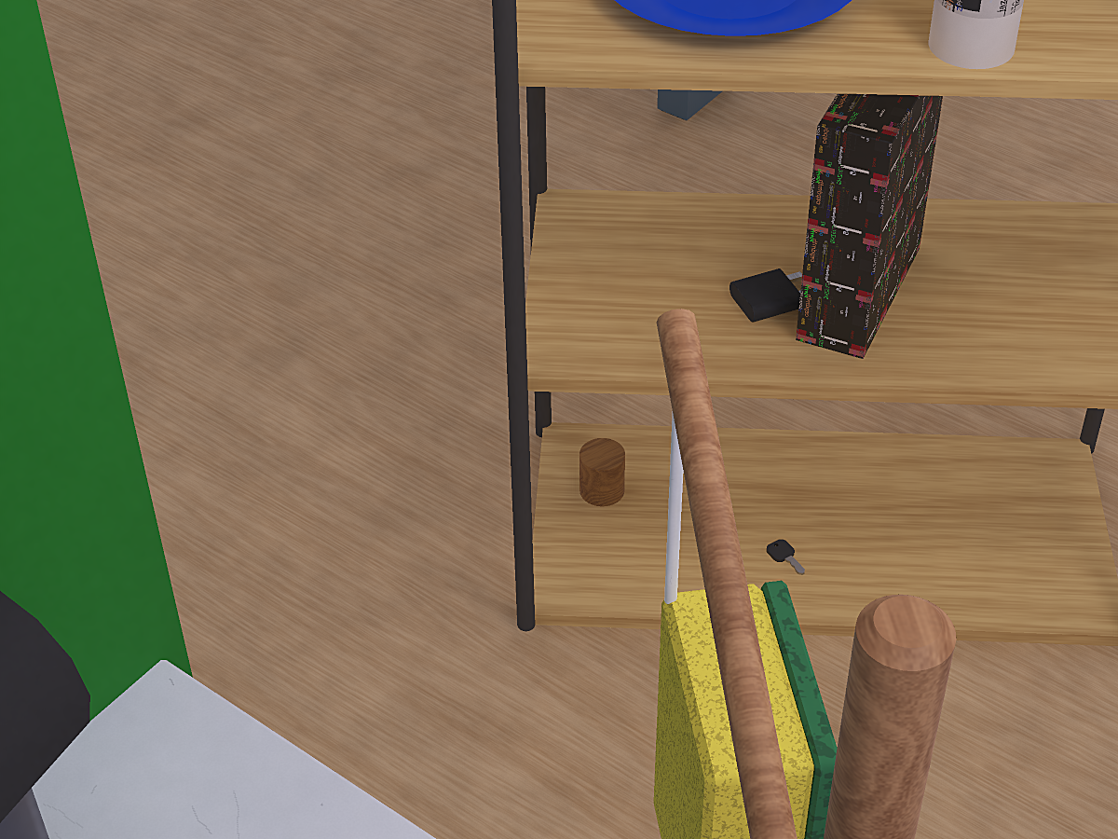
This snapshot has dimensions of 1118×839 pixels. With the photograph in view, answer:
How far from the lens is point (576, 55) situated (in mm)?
1314

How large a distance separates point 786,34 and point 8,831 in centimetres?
96.2

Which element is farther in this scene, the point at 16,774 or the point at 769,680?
the point at 16,774

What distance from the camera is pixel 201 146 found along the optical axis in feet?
7.422

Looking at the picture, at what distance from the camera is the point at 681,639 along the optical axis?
43.9 cm

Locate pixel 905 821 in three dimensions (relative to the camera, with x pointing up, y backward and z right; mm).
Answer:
(-54, -252, 47)

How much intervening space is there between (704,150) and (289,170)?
497 millimetres

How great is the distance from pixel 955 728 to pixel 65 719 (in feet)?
4.047

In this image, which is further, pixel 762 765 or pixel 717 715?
pixel 717 715

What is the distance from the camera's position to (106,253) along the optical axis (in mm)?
2114

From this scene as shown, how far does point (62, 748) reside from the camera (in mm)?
505

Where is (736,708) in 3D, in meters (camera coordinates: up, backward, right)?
(-0.054, -0.349, 0.033)

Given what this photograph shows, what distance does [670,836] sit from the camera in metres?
0.480

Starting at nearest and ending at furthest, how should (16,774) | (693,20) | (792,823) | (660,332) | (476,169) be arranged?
(792,823) → (660,332) → (16,774) → (693,20) → (476,169)

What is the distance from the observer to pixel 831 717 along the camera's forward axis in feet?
5.350

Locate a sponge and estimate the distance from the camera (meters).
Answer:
(702, 728), 0.420 meters

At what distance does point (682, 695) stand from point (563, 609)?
50.30 inches

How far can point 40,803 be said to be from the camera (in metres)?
0.657
